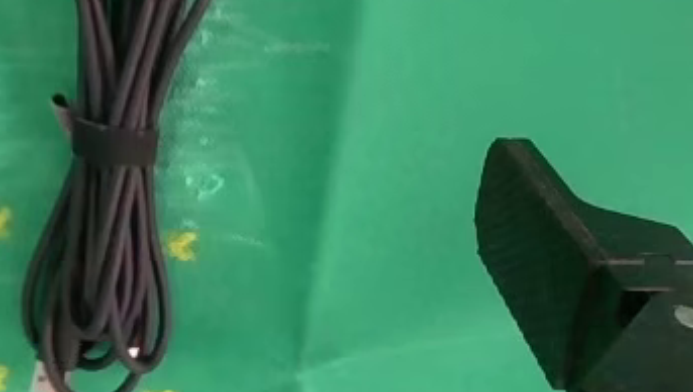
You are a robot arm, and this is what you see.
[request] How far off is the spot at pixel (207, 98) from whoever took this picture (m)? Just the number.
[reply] 0.285
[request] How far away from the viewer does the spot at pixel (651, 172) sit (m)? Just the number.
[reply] 0.315
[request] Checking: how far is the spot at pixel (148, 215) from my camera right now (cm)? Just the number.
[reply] 28.3
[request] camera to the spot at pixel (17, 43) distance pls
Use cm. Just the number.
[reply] 27.0
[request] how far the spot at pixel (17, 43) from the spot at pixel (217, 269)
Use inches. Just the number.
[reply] 4.1
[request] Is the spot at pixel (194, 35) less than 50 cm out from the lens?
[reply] yes
